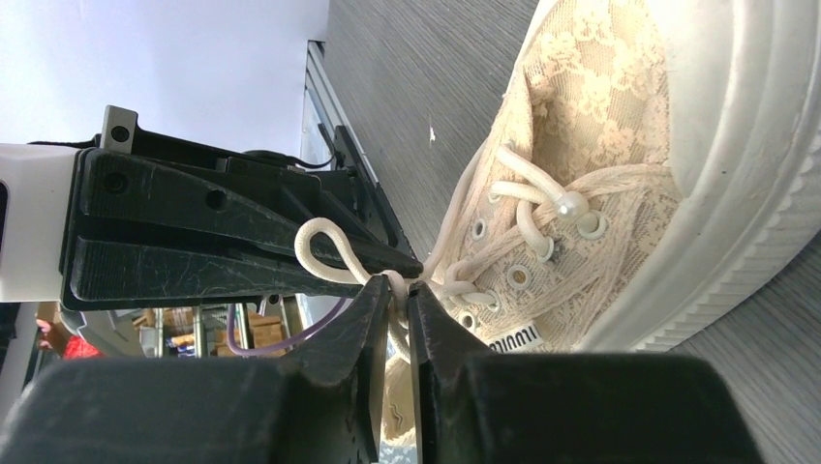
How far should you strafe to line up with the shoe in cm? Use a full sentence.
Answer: The lateral move that lines the hand up with the shoe is 6 cm right.
